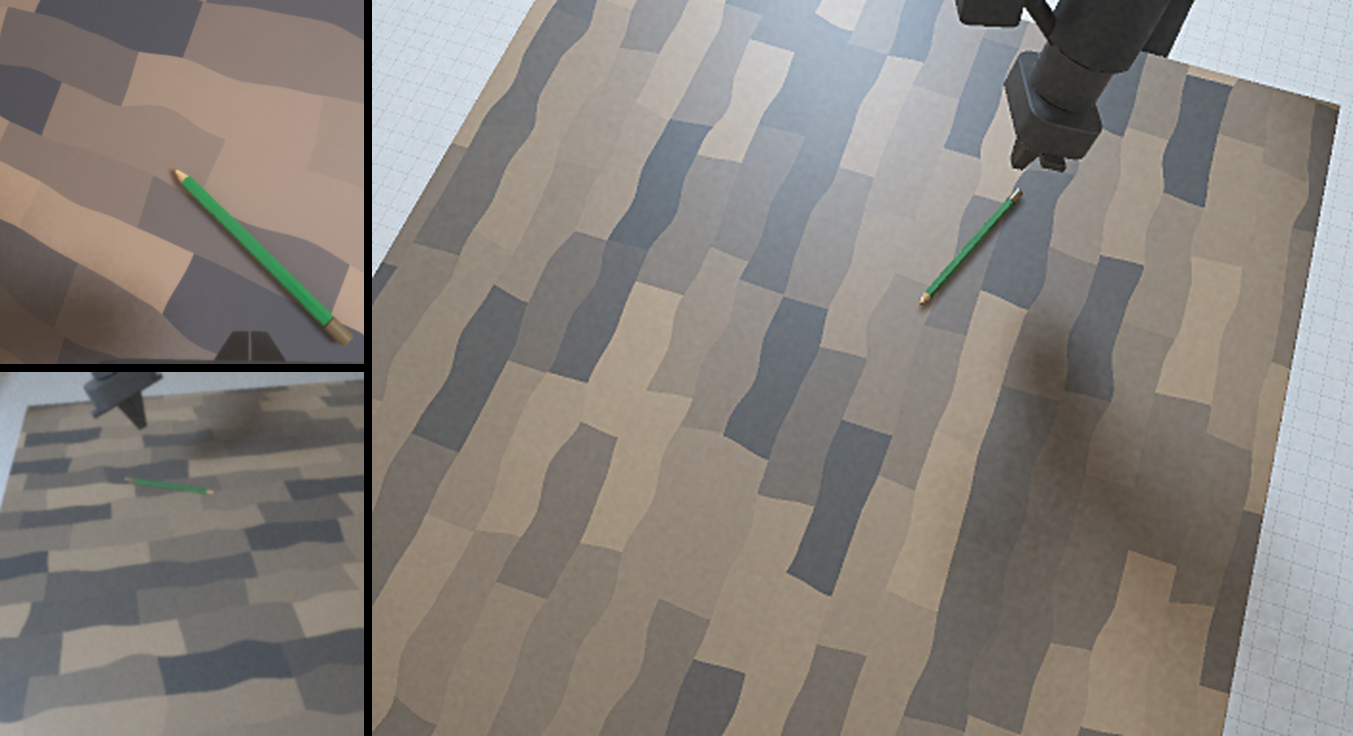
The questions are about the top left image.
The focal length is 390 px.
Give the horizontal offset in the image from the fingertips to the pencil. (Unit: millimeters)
11 to the right
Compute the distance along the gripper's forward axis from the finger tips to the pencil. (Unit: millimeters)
94
